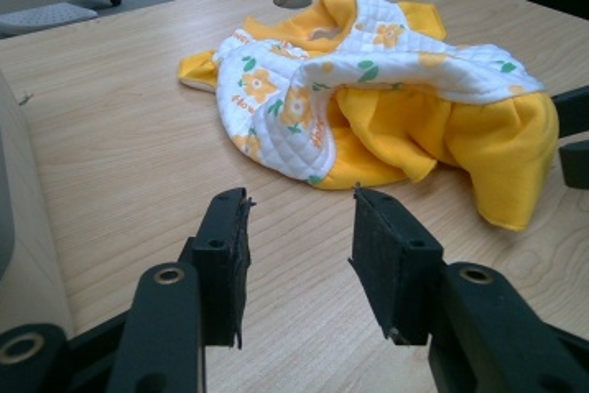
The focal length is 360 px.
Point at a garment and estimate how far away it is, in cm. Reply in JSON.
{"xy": [357, 102], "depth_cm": 21.5}
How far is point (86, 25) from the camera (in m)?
0.408
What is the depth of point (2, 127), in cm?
17.5
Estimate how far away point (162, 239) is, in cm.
21.1
